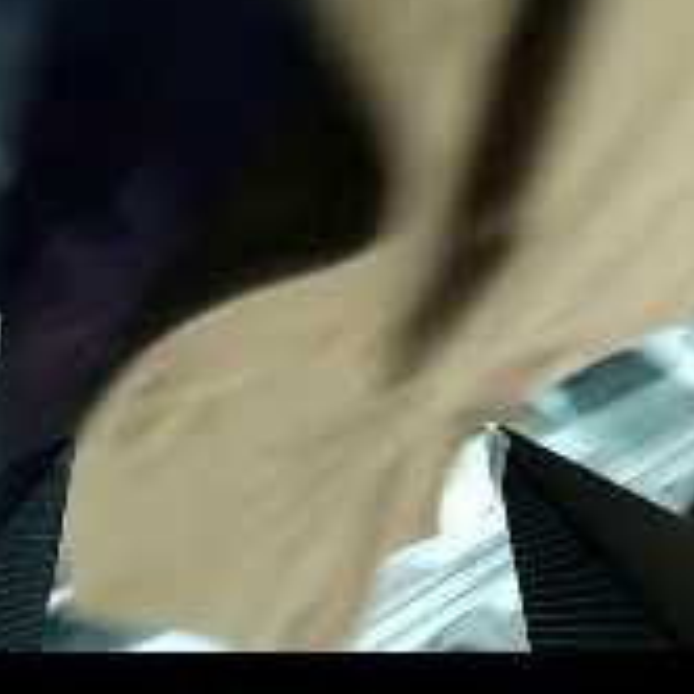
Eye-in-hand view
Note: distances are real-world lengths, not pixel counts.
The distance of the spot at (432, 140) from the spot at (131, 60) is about 4.4 inches.
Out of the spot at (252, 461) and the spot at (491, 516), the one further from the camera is the spot at (491, 516).
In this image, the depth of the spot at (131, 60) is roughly 7.5 inches.
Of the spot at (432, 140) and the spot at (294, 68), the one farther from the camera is the spot at (432, 140).
